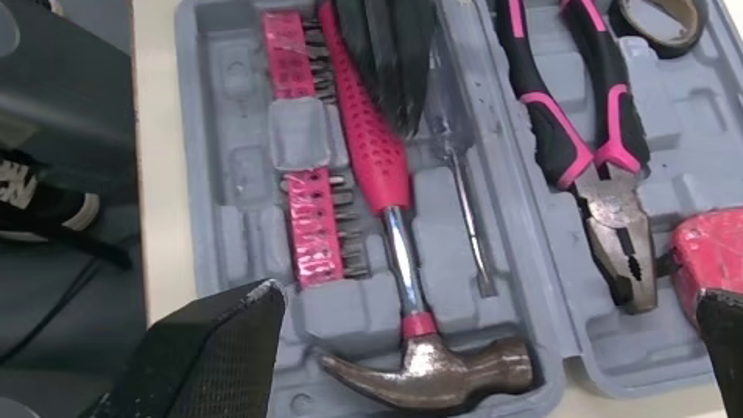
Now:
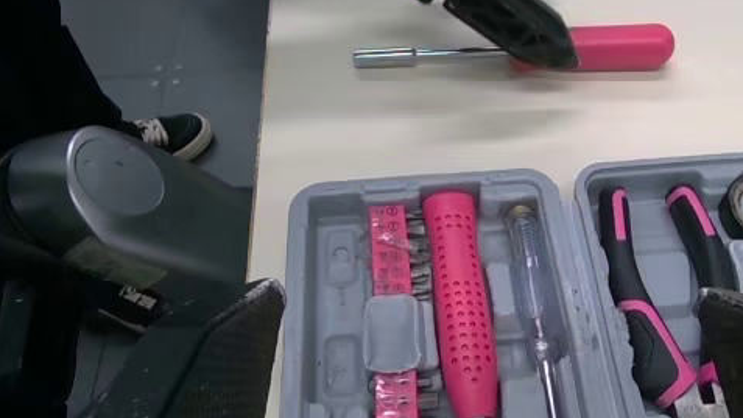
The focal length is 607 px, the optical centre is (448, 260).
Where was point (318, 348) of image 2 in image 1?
[224, 160]
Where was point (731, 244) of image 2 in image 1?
[620, 40]
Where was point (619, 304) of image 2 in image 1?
[520, 97]
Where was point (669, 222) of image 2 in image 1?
[563, 27]
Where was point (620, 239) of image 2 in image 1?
[518, 37]
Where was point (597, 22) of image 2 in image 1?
out of view
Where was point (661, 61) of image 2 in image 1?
out of view
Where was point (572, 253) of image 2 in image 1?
[473, 51]
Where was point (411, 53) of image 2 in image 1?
out of view
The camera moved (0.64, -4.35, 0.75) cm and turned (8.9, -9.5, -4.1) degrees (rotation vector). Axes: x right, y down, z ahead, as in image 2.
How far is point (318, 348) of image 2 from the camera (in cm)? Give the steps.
Match in image 1: (224, 160)
Lens distortion: small
Corrected for the turn = (224, 160) rotated by (-8.9, 9.5, 4.1) degrees = (339, 246)
Shift in y = 246 - 348 = -102 px
Pixels from centre = 246 - 260 = -14 px
Depth = (focal length × move down - pixels from centre × move ahead) / shift = (607 × (-4.35) - (-14) × 0.75) / (-102) = (-2640.45 - (-10.5)) / (-102) = -2629.95 / (-102) = 25.8 cm
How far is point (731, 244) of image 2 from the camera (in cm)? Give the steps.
Match in image 1: (620, 40)
Lens distortion: small
Corrected for the turn = (620, 40) rotated by (-8.9, 9.5, 4.1) degrees = (738, 148)
Shift in y = 148 - 244 = -96 px
Pixels from centre = 148 - 260 = -112 px
Depth = (focal length × move down - pixels from centre × move ahead) / shift = (607 × (-4.35) - (-112) × 0.75) / (-96) = (-2640.45 - (-84)) / (-96) = -2556.45 / (-96) = 26.6 cm
